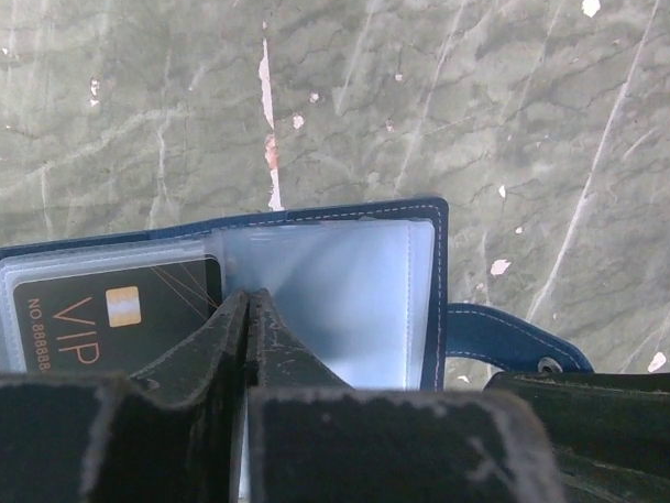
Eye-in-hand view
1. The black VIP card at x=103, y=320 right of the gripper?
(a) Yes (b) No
(b)
